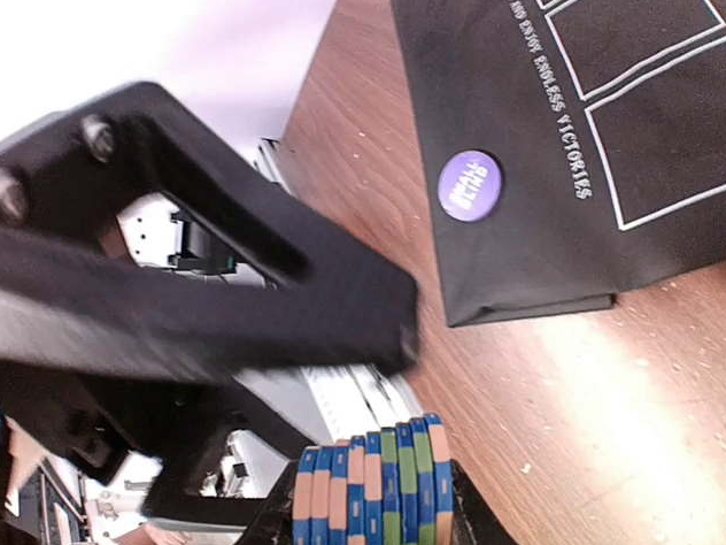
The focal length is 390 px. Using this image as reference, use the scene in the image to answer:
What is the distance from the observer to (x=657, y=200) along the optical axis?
145 millimetres

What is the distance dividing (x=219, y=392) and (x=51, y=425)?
0.065 meters

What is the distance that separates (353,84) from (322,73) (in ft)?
0.298

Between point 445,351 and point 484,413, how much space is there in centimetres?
5.5

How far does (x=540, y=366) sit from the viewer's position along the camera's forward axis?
211 millimetres

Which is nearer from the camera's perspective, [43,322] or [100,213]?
[43,322]

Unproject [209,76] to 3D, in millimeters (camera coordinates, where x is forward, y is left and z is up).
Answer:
(487, 223, 283)

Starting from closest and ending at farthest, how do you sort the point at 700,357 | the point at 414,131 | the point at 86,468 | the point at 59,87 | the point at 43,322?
the point at 43,322 < the point at 86,468 < the point at 700,357 < the point at 414,131 < the point at 59,87

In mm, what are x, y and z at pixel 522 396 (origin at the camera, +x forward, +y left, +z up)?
(220, -98, -77)

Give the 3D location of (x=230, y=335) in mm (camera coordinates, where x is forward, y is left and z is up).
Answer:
(47, 17, -8)

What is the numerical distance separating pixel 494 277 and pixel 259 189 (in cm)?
18.6

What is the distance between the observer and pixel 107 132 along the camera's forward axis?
0.212 ft

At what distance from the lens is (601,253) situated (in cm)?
17.3

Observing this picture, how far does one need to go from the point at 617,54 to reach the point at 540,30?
6.0 cm

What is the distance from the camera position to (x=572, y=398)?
192 mm

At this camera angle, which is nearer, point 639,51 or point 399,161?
point 639,51

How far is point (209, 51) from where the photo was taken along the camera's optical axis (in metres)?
0.455

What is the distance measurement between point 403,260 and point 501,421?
149mm

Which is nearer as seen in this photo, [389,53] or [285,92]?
[389,53]

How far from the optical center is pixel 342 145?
40.1 cm

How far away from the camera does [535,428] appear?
21.0cm

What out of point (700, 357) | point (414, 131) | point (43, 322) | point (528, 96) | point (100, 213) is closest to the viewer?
point (43, 322)

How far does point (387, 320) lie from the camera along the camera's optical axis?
0.056m
